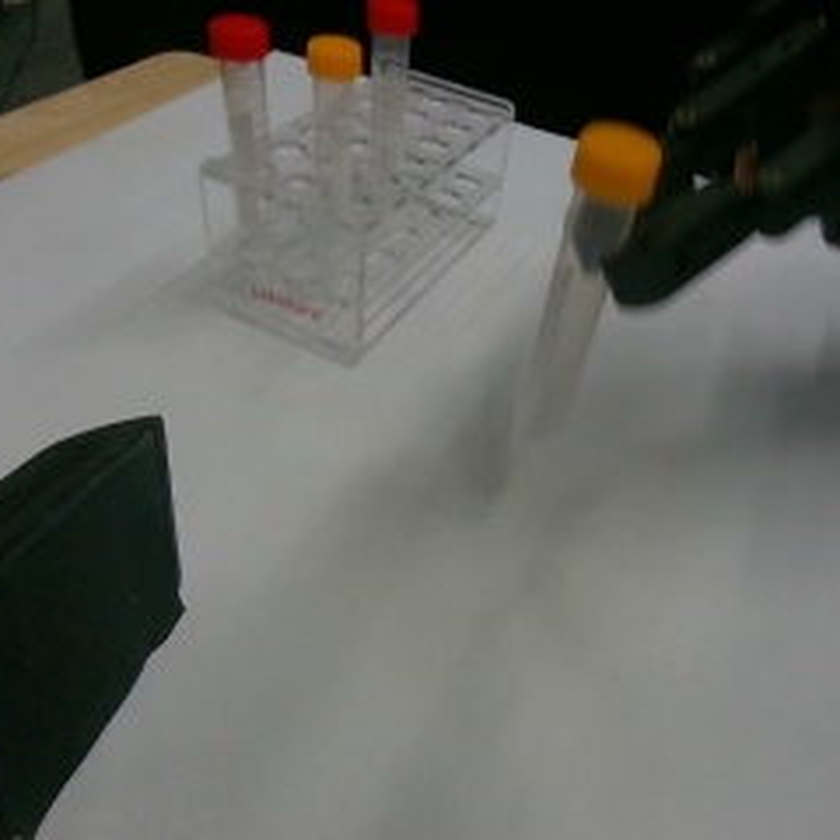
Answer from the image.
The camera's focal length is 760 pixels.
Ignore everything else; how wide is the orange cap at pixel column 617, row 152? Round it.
2 cm
